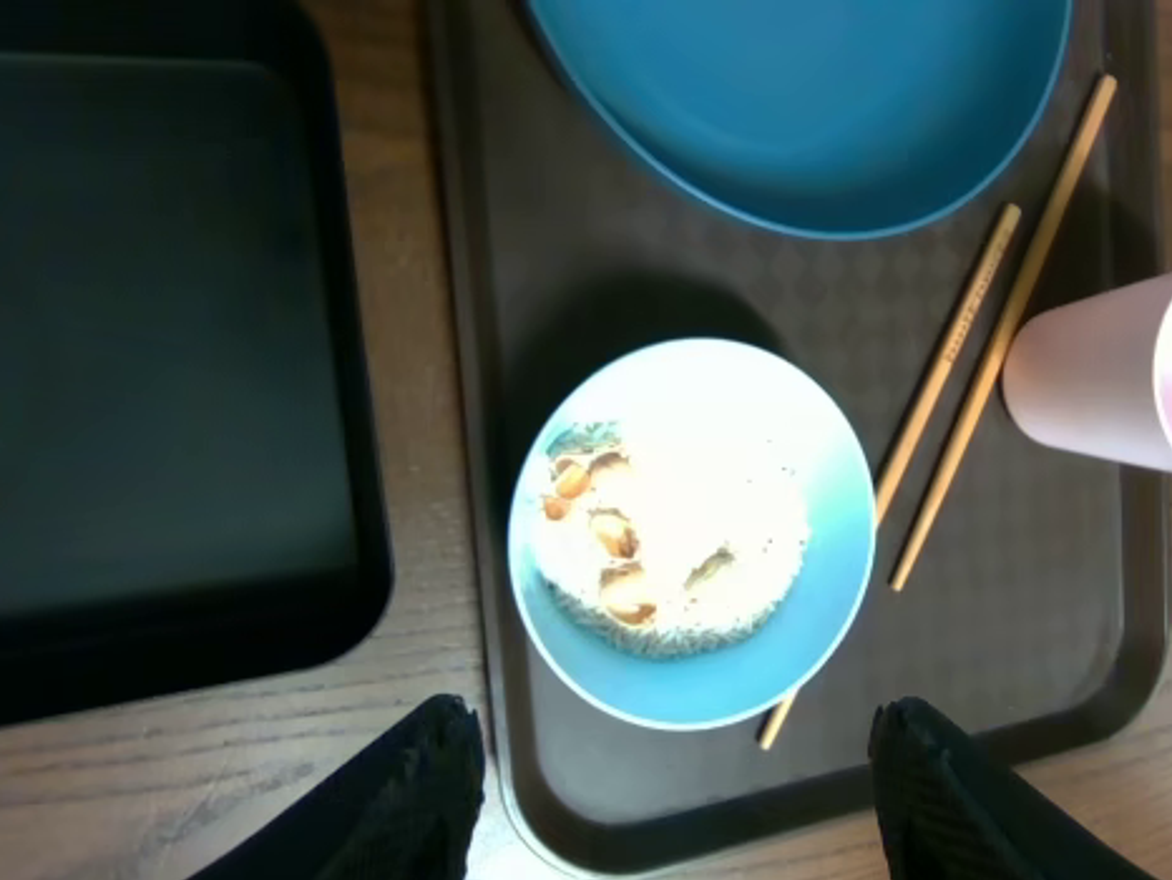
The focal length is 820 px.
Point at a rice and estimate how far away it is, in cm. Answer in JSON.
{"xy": [670, 536], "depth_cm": 28.1}
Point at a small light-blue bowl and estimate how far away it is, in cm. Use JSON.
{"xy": [713, 385], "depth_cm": 26.6}
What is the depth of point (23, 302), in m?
0.226
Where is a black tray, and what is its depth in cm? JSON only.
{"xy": [602, 265], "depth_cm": 28.2}
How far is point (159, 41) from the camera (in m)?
0.228
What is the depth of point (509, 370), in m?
0.272
